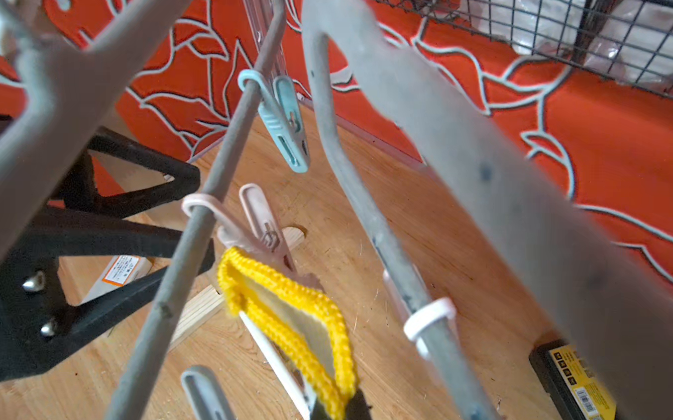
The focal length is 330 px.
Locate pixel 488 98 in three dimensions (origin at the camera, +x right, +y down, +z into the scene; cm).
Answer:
(17.9, -12.3, 39.6)

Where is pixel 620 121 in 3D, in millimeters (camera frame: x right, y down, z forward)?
(269, -78, 315)

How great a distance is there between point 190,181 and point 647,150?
40.0cm

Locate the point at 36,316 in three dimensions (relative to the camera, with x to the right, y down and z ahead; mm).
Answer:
(-116, 39, 129)

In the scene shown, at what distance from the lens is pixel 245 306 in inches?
4.23

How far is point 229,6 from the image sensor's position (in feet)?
1.84

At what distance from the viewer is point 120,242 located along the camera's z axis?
0.13 meters

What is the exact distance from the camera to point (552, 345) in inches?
12.78

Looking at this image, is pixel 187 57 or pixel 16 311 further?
pixel 187 57

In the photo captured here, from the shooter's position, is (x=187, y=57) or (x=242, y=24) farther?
(x=242, y=24)

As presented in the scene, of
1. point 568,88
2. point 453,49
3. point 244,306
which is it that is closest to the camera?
point 244,306

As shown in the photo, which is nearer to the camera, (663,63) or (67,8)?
(663,63)

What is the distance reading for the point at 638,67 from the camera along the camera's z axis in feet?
0.52

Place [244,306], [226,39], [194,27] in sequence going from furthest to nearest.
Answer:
[226,39] → [194,27] → [244,306]

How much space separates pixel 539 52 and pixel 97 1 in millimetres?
519

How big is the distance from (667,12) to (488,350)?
0.31 meters

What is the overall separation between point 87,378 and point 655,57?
54.4 cm

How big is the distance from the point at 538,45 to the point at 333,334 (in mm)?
192

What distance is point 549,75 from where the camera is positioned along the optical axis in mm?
335

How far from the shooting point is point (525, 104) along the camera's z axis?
368mm

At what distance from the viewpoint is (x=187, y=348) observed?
0.39m

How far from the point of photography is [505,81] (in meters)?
0.37

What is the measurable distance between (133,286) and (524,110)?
1.307 feet
